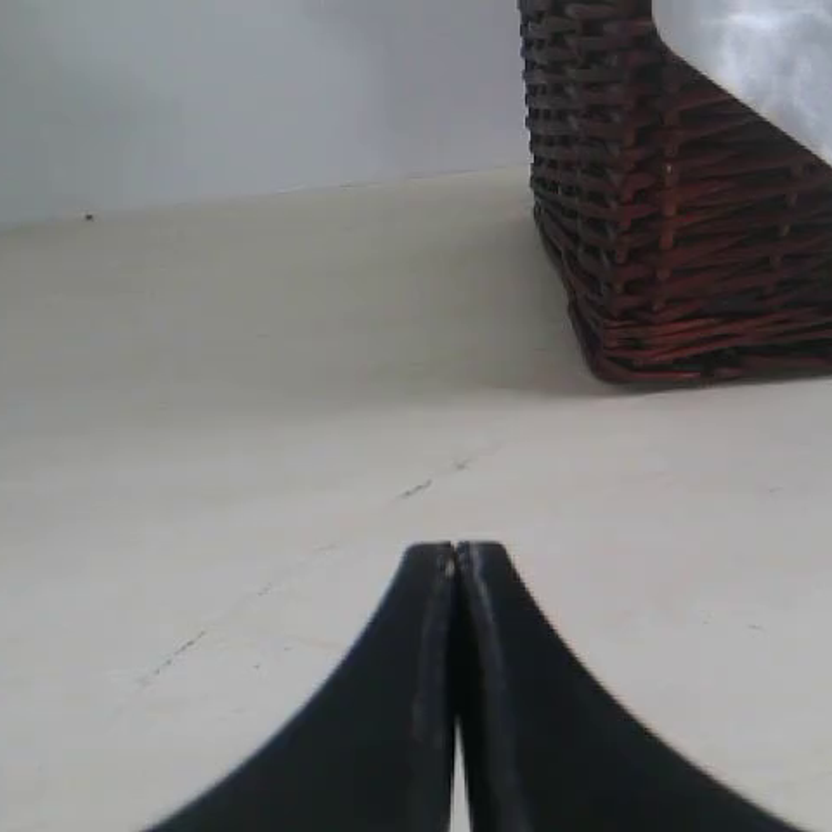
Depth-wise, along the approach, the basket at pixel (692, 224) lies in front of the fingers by 10.9 in.
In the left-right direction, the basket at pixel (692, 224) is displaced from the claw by 4.2 in to the right.
